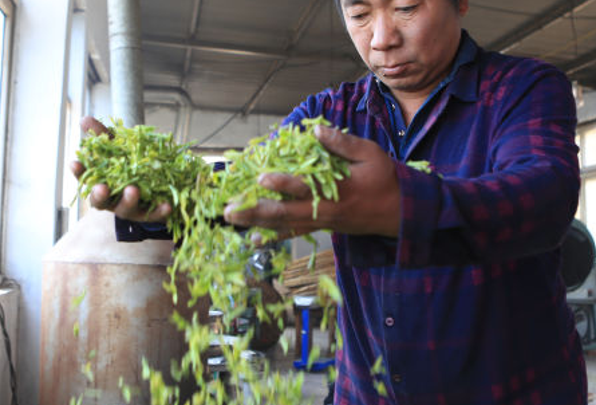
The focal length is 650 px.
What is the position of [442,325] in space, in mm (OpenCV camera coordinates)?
(329, 280, 1493)

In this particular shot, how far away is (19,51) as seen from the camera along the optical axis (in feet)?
15.0

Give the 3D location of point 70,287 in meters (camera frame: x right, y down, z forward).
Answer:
(-1.16, 0.43, 3.25)

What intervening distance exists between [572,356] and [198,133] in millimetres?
12599

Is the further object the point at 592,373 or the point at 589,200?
the point at 589,200

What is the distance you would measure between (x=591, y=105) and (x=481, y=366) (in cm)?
1032

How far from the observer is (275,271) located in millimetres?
1076

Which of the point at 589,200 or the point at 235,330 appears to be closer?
the point at 235,330

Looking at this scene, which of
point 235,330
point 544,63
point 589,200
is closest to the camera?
point 544,63

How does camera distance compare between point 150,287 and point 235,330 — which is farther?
point 235,330

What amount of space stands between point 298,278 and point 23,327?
16.1 feet

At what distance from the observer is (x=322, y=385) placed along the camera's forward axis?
25.4ft

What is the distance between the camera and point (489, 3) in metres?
7.82

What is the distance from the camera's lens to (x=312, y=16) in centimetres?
860

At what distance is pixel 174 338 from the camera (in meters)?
3.26

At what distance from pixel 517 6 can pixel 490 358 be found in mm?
7311

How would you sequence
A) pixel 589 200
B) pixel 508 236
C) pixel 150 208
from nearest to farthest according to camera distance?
pixel 508 236 → pixel 150 208 → pixel 589 200

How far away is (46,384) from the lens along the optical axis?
10.9 ft

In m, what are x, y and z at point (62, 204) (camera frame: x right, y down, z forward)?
(-1.88, 0.02, 5.09)

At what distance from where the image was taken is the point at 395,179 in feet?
3.11

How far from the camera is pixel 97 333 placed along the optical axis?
318 cm

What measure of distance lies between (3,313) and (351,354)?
2782 millimetres

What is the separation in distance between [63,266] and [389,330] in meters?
2.25
